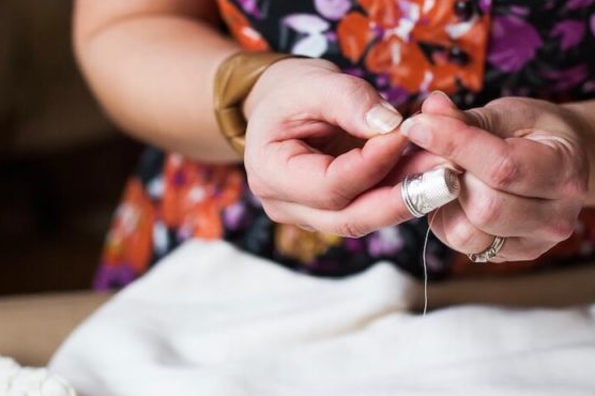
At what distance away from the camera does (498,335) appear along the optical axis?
0.73 metres

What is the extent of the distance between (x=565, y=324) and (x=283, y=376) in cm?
21

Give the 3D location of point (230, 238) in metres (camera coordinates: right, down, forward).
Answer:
(-0.06, 0.03, 0.92)

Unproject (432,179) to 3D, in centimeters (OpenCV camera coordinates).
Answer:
(7, -1, 56)

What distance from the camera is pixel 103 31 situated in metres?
0.90

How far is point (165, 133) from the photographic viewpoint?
0.86m

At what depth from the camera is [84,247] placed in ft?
7.76

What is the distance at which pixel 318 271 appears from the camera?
0.92 meters

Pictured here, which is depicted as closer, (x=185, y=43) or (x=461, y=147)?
(x=461, y=147)

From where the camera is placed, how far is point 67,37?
2115 mm

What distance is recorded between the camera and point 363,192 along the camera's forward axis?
606 mm

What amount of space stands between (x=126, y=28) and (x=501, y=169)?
42cm

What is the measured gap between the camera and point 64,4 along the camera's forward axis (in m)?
2.09

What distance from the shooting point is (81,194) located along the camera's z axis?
7.79 feet

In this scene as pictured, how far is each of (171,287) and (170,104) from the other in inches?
5.5

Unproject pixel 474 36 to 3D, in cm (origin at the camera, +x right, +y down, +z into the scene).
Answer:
(14, -12, 82)

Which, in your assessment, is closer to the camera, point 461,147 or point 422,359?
point 461,147

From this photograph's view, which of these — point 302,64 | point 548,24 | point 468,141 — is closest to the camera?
point 468,141

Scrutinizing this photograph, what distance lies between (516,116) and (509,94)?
0.24 m

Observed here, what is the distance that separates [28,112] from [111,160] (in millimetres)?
276

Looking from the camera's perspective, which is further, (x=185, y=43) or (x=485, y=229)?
(x=185, y=43)

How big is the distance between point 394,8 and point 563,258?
29 cm

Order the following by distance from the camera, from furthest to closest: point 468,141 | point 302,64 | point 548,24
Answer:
point 548,24, point 302,64, point 468,141
